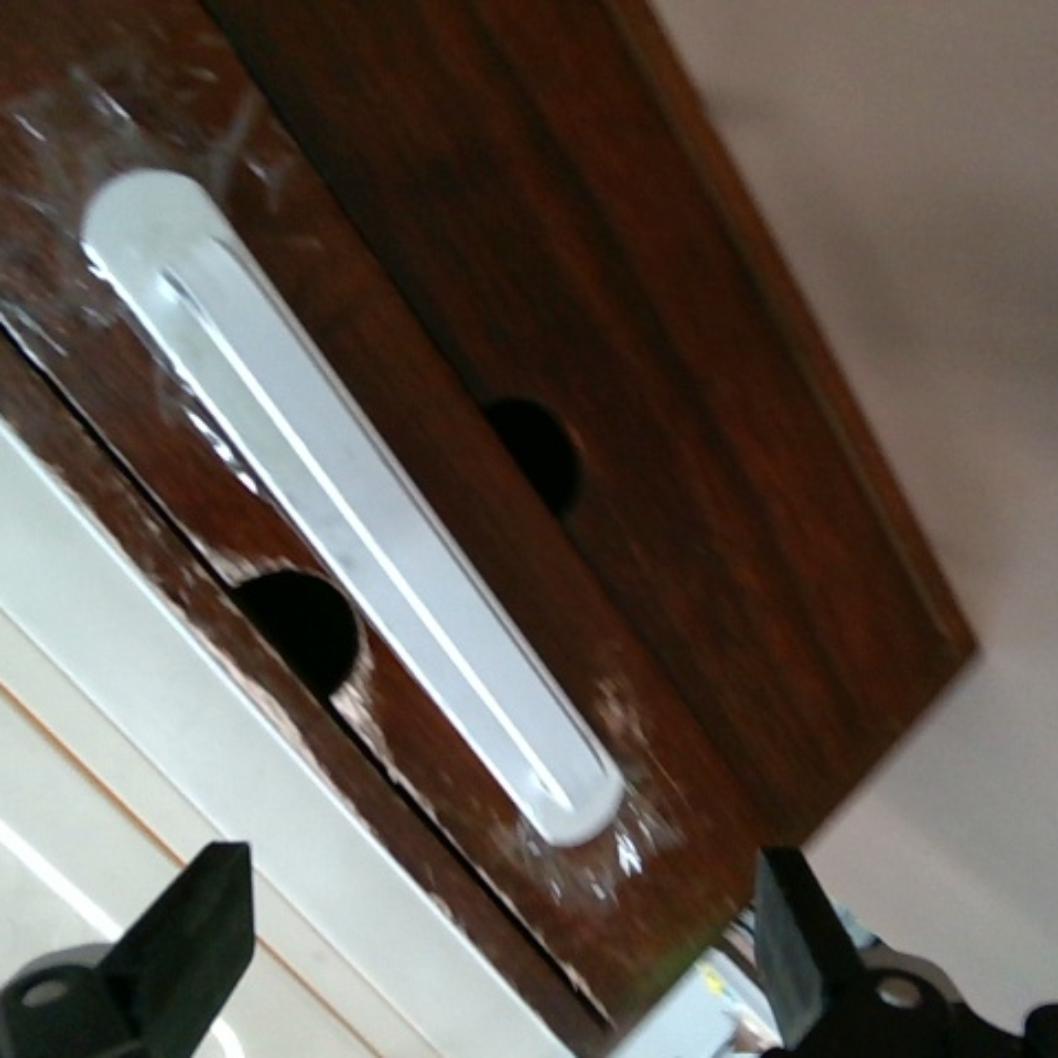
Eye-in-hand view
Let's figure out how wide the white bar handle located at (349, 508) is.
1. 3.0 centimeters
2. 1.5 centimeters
1
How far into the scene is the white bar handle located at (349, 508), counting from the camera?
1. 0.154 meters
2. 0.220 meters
2
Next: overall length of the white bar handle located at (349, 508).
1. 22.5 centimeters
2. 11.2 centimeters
1
